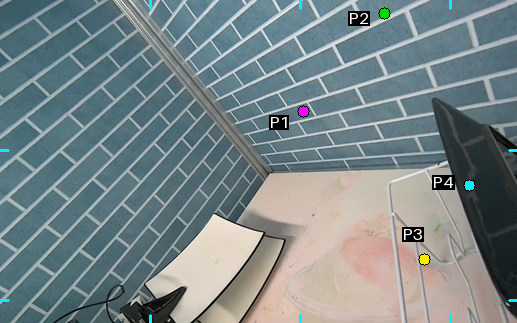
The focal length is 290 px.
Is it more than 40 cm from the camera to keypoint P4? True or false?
False.

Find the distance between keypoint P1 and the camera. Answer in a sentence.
The range from the camera to keypoint P1 is 66 cm.

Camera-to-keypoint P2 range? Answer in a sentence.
The distance from the camera to keypoint P2 comes out to 41 cm.

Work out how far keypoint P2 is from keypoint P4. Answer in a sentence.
The segment joining keypoint P2 and keypoint P4 has a length of 31 cm.

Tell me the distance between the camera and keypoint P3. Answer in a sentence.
From where the picture was taken, keypoint P3 is about 40 cm away.

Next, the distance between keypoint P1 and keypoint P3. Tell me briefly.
Straight-line distance, keypoint P1 to keypoint P3: 37 cm.

